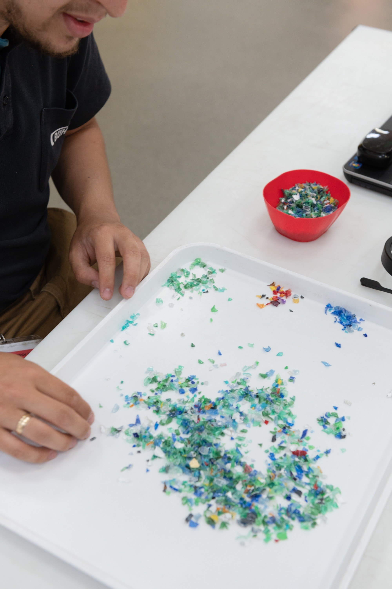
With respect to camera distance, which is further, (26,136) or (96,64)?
(96,64)

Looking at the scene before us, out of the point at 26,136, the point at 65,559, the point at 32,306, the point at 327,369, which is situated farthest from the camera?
the point at 32,306

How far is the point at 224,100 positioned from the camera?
9.23 ft

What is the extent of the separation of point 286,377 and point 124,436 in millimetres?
246

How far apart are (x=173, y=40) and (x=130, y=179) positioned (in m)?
1.48

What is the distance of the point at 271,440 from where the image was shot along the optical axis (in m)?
0.65

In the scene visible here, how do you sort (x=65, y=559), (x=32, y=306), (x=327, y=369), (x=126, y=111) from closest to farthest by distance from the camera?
(x=65, y=559) < (x=327, y=369) < (x=32, y=306) < (x=126, y=111)

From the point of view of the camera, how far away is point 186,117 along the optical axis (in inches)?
106

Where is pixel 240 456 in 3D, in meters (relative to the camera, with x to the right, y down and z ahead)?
(0.06, 0.21, 0.63)

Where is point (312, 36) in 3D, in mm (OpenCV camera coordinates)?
(777, -1716, 3301)

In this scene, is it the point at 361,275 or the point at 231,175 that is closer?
the point at 361,275

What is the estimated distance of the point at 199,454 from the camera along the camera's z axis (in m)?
0.63

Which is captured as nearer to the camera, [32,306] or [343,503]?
[343,503]

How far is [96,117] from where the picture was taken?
107 inches

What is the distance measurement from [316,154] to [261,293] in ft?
1.45

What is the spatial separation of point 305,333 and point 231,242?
0.24 metres

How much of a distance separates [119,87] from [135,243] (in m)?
2.38

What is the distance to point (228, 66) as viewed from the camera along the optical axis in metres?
3.06

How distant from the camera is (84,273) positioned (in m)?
0.86

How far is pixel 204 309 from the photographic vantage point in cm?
82

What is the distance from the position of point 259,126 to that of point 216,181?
0.81 ft

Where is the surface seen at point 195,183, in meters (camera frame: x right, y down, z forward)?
(0.00, -0.53, 2.35)

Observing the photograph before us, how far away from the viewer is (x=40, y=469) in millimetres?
607
